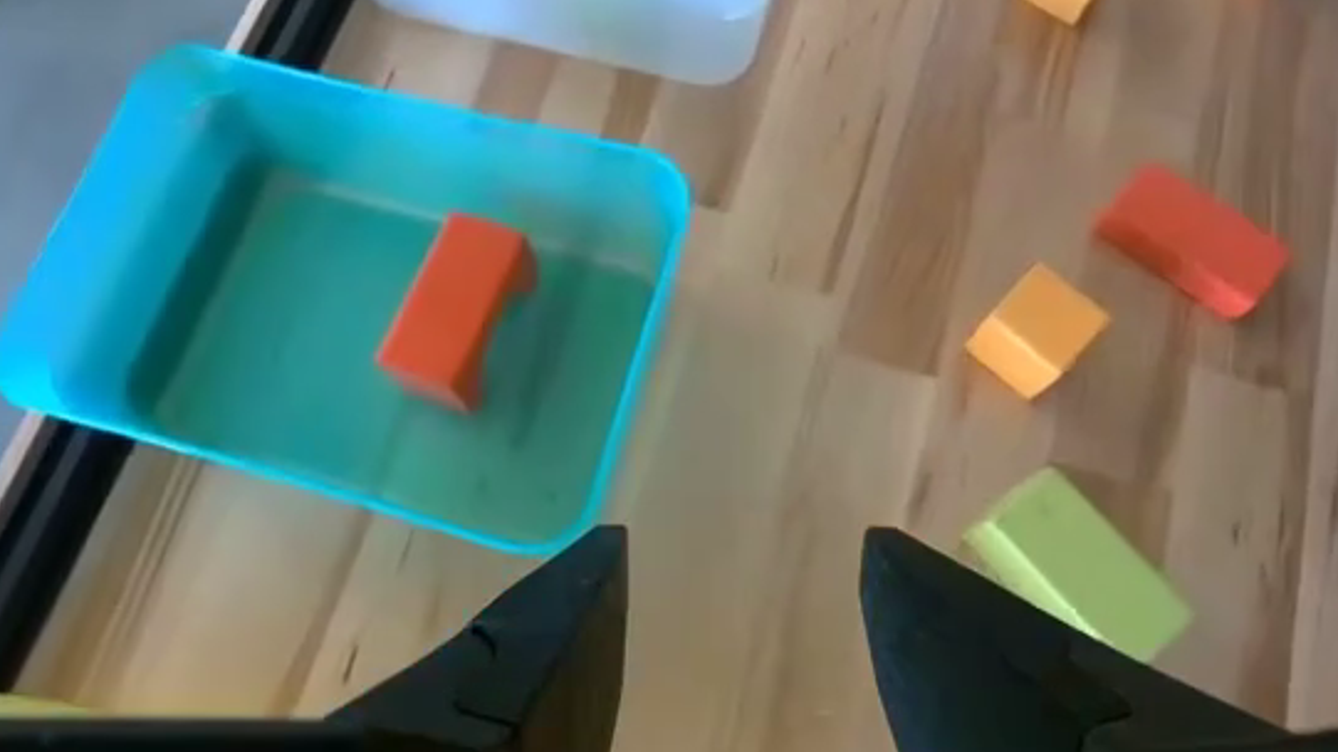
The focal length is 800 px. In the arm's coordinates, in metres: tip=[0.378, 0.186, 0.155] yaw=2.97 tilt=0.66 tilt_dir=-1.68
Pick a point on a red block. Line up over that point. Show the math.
Red block: at (456, 307)
Spot straight below the gripper: (743, 639)
Gap right in the image ≈ -0.093 m
Gap up in the image ≈ 0.106 m
Image right, in the arm's axes = (cos(yaw), sin(yaw)) = (cos(2.97), sin(2.97)) = (-0.985, 0.171)
Image up, in the arm's axes = (-sin(yaw), cos(yaw)) = (-0.171, -0.985)
Move = gap right * image right + gap up * image up = -0.093 * (-0.985, 0.171) + 0.106 * (-0.171, -0.985) = (0.073, -0.120) m
Goal = tip + move = (0.378, 0.186) + (0.073, -0.120) = (0.451, 0.066) m
Length of the move = sqrt(0.073^2 + (-0.120)^2) = 0.140 m
Lined up before moving (within 0.02 m)? 0.140 >= 0.02, so no
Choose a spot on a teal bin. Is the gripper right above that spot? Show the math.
Teal bin: at (112, 223)
Spot straight below the gripper: (743, 639)
Gap right in the image ≈ -0.200 m
Gap up in the image ≈ 0.127 m
Image right, in the arm's axes = (cos(yaw), sin(yaw)) = (cos(2.97), sin(2.97)) = (-0.985, 0.171)
Image up, in the arm's axes = (-sin(yaw), cos(yaw)) = (-0.171, -0.985)
Move = gap right * image right + gap up * image up = -0.200 * (-0.985, 0.171) + 0.127 * (-0.171, -0.985) = (0.175, -0.159) m
Goal = tip + move = (0.378, 0.186) + (0.175, -0.159) = (0.553, 0.027) m
Length of the move = sqrt(0.175^2 + (-0.159)^2) = 0.236 m
Lined up (within 0.02 m)? 0.236 >= 0.02, so no
